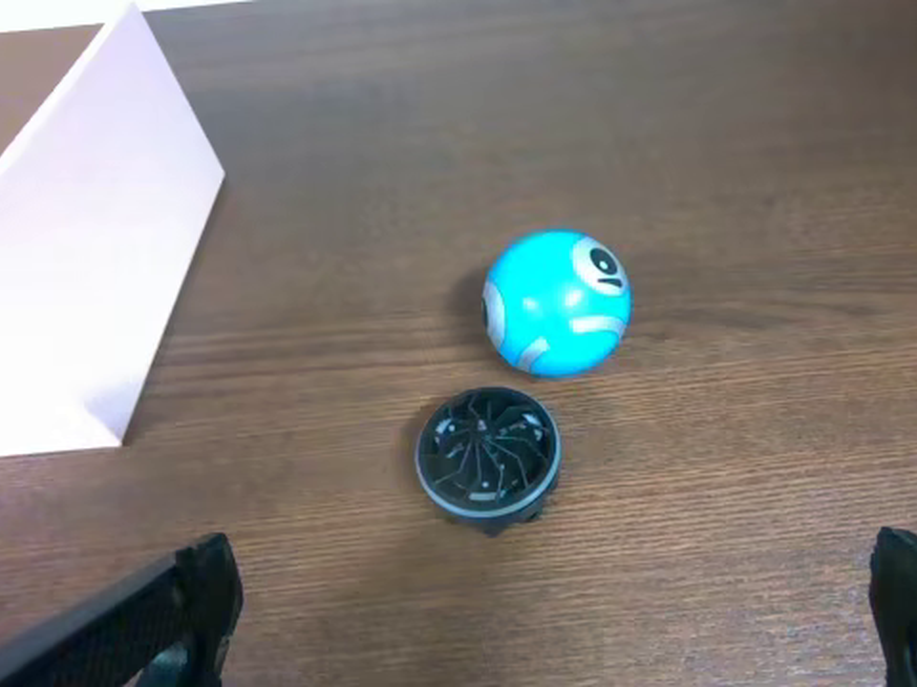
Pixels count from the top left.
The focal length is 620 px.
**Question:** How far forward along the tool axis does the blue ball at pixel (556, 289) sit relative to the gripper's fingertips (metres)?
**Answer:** 0.147 metres

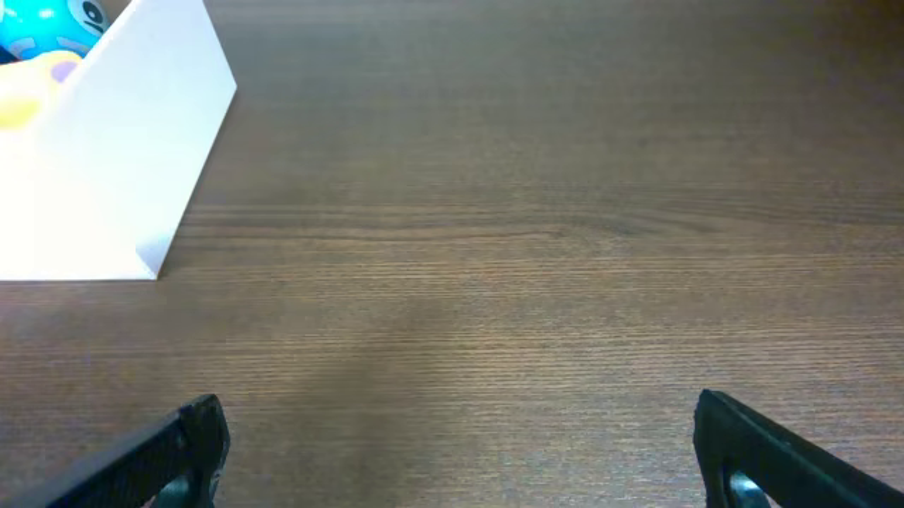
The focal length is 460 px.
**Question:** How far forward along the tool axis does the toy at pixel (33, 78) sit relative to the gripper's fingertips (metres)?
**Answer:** 0.158 metres

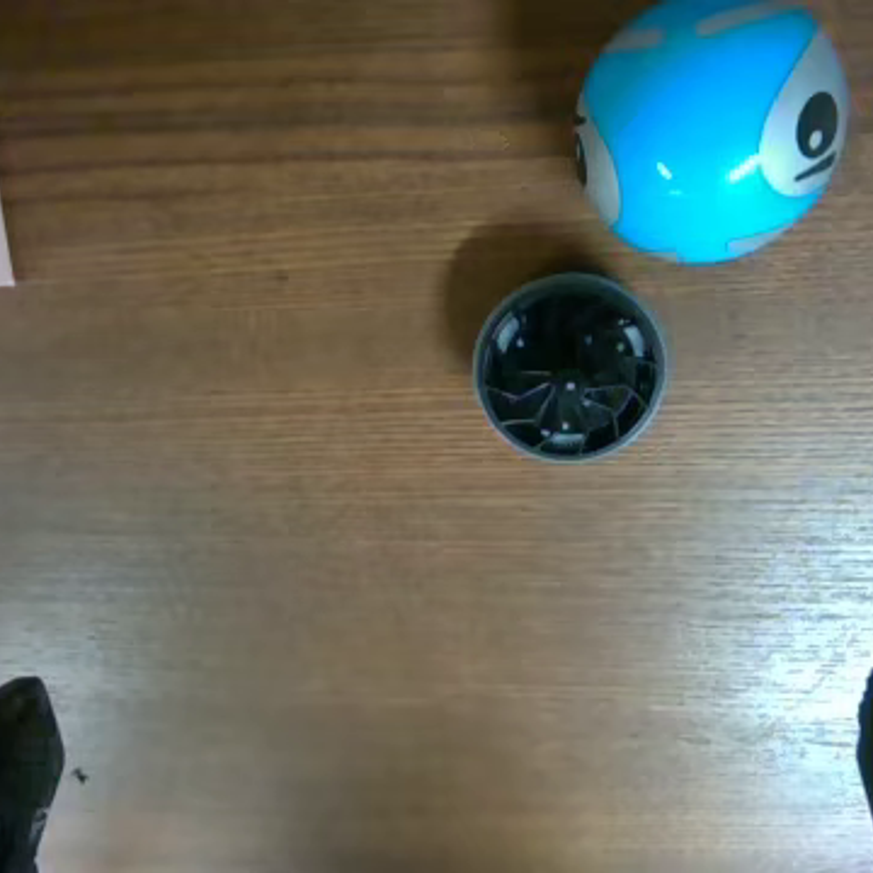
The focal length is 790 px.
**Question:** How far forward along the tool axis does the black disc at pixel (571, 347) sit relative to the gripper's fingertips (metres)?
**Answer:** 0.128 metres

